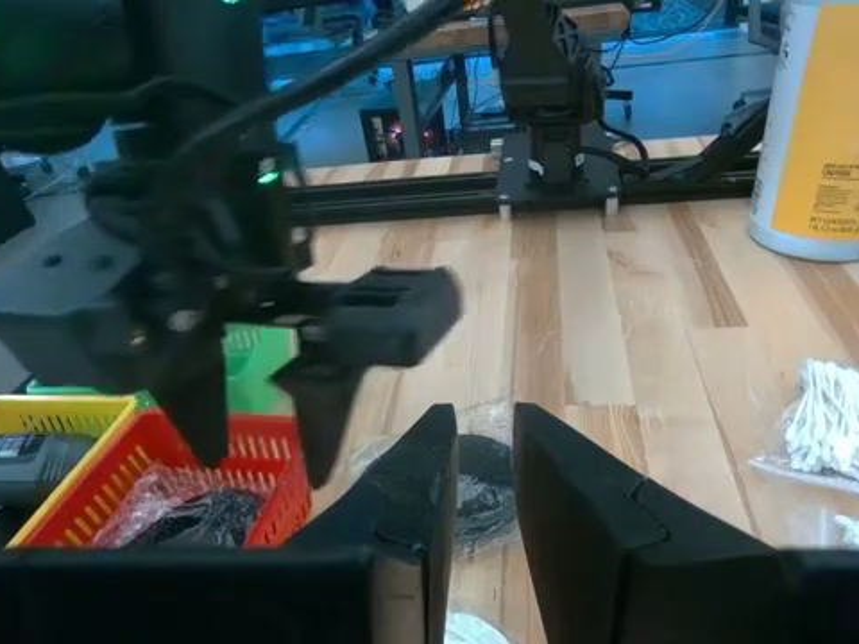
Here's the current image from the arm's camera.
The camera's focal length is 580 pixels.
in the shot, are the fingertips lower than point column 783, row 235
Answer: Yes.
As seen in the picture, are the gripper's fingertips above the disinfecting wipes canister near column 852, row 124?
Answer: No.
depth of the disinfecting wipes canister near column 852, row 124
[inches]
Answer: Its depth is about 15.6 inches.
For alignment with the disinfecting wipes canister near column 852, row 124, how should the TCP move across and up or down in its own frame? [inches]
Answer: You'd move 10.8 inches to the right and 2.1 inches up.
